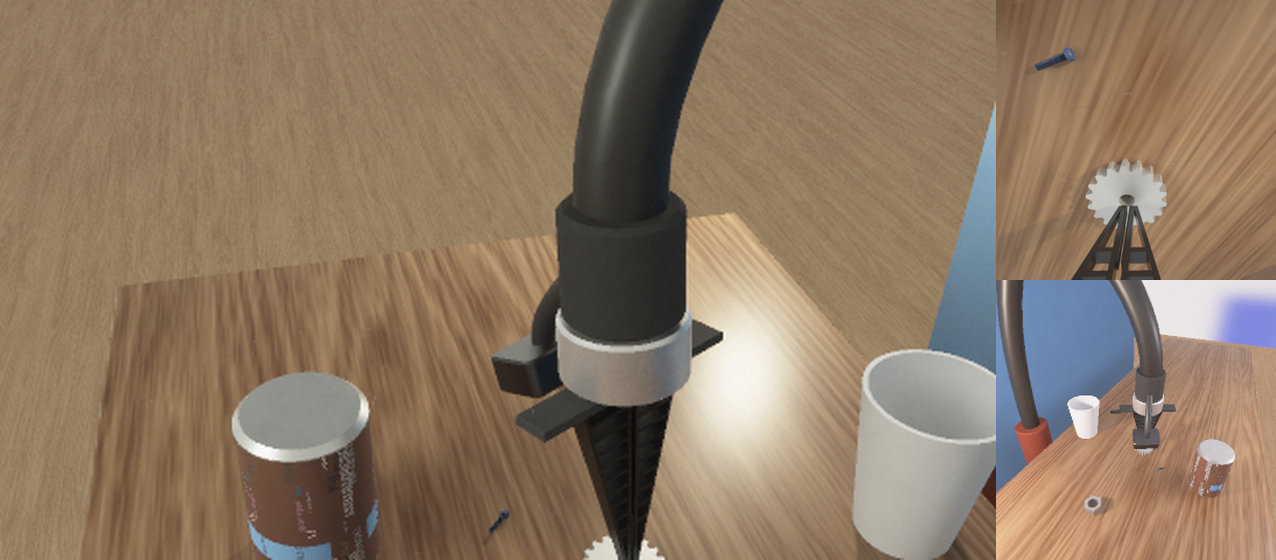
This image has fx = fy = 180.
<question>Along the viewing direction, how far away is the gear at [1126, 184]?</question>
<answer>4.1 inches</answer>
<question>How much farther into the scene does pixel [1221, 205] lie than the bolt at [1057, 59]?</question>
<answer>1.3 inches</answer>
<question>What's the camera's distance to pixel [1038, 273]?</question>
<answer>6.1 inches</answer>
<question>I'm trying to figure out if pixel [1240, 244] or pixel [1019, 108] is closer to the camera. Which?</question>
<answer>pixel [1019, 108]</answer>
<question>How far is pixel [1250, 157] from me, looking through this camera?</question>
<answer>4.0 inches</answer>
